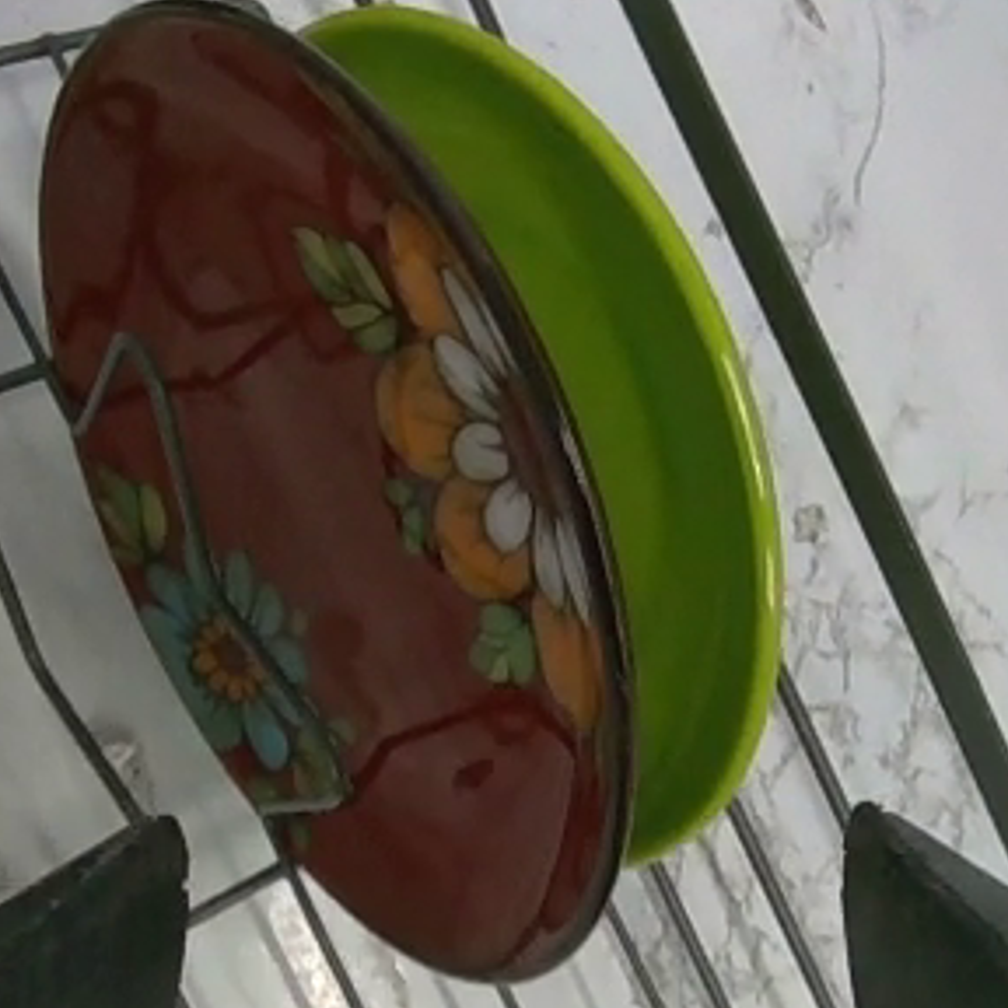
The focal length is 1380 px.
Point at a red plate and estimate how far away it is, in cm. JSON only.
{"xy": [393, 649], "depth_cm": 22.5}
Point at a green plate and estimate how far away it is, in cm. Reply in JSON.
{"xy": [603, 271], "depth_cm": 18.8}
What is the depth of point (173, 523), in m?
0.26
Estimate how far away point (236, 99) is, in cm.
17.8
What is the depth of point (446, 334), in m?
0.18
